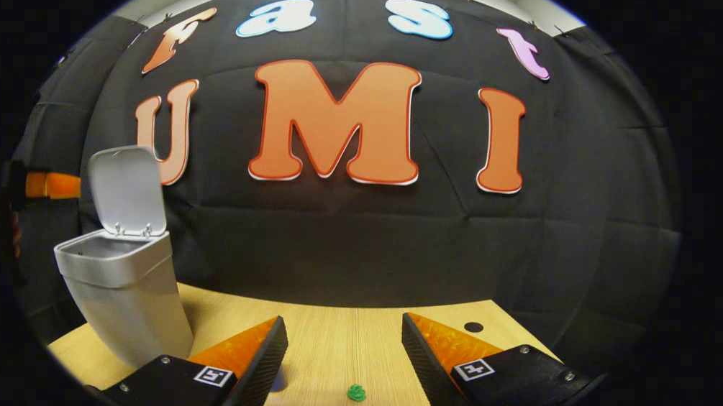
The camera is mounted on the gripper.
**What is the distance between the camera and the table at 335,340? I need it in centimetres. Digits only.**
42.4

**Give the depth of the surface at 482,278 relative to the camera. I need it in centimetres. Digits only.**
57.6

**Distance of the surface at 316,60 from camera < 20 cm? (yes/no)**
No.

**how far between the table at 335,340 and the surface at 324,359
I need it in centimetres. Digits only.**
7.0

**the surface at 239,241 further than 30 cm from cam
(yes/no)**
Yes.

